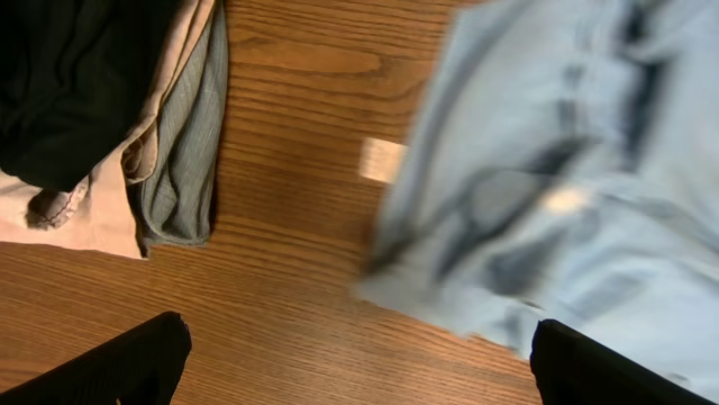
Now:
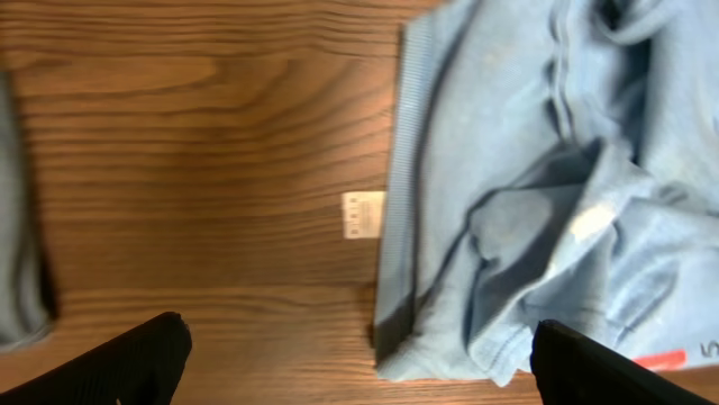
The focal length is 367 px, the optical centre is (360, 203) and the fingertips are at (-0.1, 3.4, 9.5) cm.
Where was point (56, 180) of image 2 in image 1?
[238, 127]
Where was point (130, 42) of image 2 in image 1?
[320, 34]
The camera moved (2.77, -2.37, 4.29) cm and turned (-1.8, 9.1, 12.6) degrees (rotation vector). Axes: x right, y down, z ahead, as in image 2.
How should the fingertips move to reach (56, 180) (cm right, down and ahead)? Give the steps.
Match in image 1: (238, 127)
Lens distortion: small
Without the rotation = (238, 127) rotated by (1.8, -9.1, -12.6) degrees = (152, 146)
Shift in x = 152 - 56 = 96 px
Pixels from centre = 152 - 360 = -208 px
Depth = (focal length * move right - pixels from centre * move ahead) / shift = (367 * 2.77 - (-208) * 4.29) / 96 = (1016.59 - (-892.32)) / 96 = 1908.91 / 96 = 19.9 cm
Right of the camera ≈ -16.7 cm
Down from the camera ≈ -1.3 cm
Offset = (right, down, depth) - fingertips = (-16.7, -1.3, 19.9) - (-0.1, 3.4, 9.5) = (-16.6, -4.7, 10.4) cm
Between the fingers? no
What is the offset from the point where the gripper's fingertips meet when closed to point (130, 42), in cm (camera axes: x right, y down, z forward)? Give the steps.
Match in image 1: (320, 34)
Lens distortion: small
Without the rotation = (320, 34) rotated by (1.8, -9.1, -12.6) degrees = (219, 33)
Shift in x = 219 - 130 = 89 px
Pixels from centre = 219 - 360 = -141 px
Depth = (focal length * move right - pixels from centre * move ahead) / shift = (367 * 2.77 - (-141) * 4.29) / 89 = (1016.59 - (-604.89)) / 89 = 1621.48 / 89 = 18.2 cm
Right of the camera ≈ -11.6 cm
Down from the camera ≈ -8.1 cm
Offset = (right, down, depth) - fingertips = (-11.6, -8.1, 18.2) - (-0.1, 3.4, 9.5) = (-11.5, -11.5, 8.7) cm
Between the fingers? no
